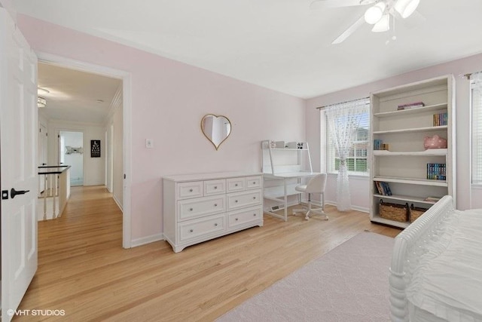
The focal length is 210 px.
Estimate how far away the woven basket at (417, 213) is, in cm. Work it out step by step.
Endpoints: (411, 203), (411, 222)
Physical size ≈ 28.1 cm
Apparent size = 222 - 203 = 19 px
Depth = focal length · physical size / apparent size = 210 · 28.1 / 19 = 310.6 cm
